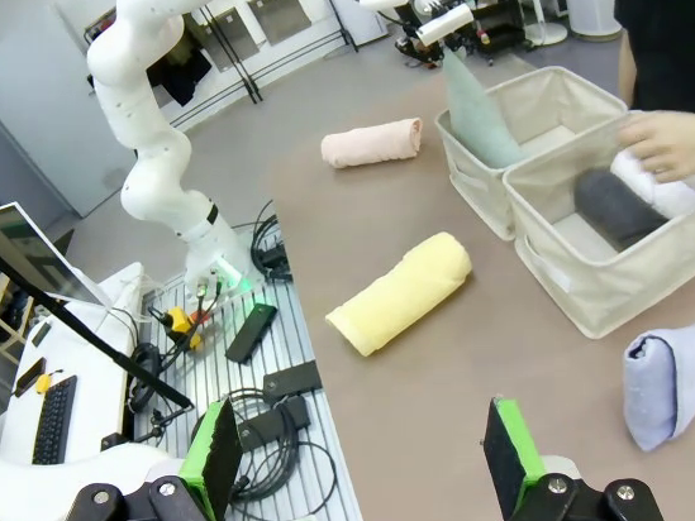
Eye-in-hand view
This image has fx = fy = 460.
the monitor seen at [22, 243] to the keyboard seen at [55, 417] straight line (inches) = 17.5
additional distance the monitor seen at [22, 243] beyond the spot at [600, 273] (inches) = 19.1
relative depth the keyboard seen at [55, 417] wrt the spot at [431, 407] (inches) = 14.7
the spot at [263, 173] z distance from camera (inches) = 118.4
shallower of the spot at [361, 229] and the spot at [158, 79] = spot at [361, 229]
